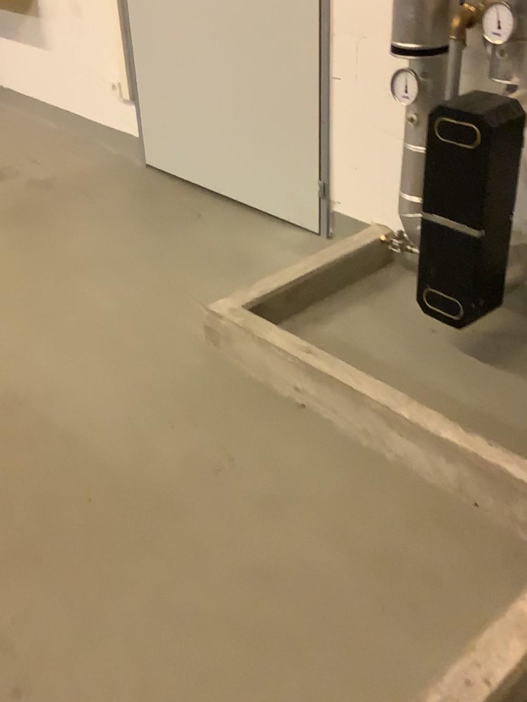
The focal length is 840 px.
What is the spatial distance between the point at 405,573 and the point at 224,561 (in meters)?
0.39

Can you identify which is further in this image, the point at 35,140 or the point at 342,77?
the point at 35,140

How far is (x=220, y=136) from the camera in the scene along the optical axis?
3.40m

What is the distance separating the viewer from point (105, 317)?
274 centimetres

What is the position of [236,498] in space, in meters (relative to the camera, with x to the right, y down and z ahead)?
(-0.07, 0.35, 2.03)

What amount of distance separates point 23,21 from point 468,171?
3144 mm

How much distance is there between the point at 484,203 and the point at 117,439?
112 centimetres

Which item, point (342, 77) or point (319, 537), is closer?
point (319, 537)

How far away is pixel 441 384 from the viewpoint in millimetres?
2358

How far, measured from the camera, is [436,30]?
219 cm

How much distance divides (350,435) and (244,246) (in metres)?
1.16

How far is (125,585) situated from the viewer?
182cm

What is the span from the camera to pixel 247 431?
2.24m

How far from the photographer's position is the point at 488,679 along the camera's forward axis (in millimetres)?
1457

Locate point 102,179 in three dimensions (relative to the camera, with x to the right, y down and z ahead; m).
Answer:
(-0.73, -0.78, 3.77)

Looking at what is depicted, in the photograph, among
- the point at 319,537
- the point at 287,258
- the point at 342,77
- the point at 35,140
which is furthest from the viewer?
the point at 35,140

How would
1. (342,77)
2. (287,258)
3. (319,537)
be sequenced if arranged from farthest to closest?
(287,258) > (342,77) > (319,537)

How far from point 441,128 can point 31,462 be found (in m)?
1.32

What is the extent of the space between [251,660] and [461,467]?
0.66m

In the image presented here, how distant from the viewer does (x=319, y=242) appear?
122 inches

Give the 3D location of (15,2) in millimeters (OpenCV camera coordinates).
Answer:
(-1238, -1739, 4079)

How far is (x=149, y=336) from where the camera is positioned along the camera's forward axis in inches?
104
